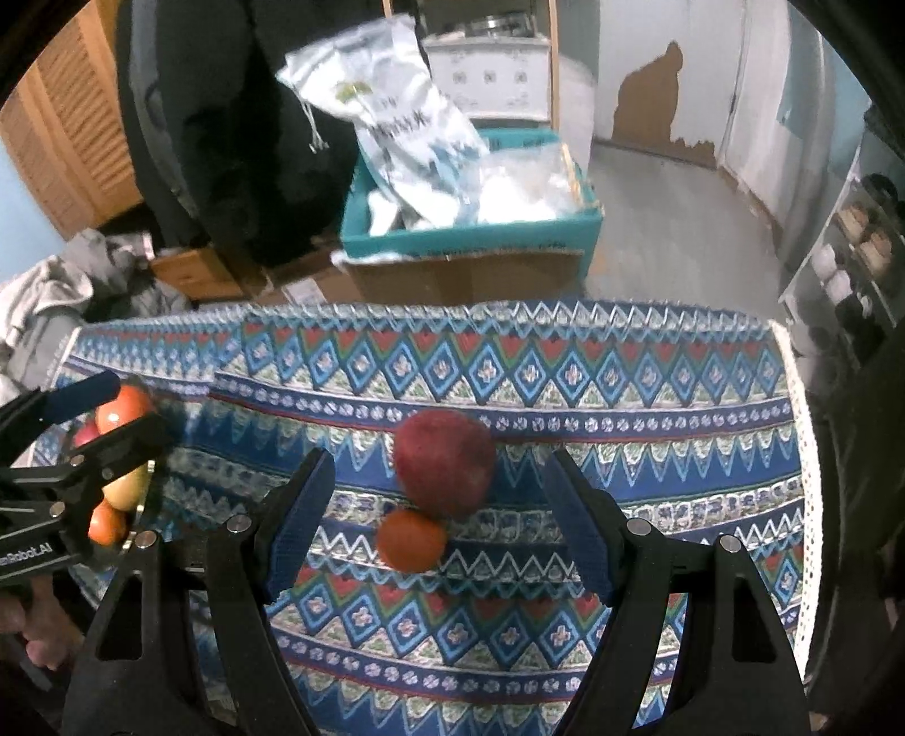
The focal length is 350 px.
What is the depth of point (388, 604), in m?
0.209
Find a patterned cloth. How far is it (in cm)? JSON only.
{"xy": [671, 405], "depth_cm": 24.9}
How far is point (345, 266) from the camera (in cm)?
46.8
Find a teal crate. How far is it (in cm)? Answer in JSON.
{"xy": [576, 231], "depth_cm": 40.3}
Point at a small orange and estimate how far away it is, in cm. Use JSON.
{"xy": [410, 540], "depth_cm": 19.9}
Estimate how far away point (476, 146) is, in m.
0.489
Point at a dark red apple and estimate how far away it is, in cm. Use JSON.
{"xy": [444, 453], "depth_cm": 20.0}
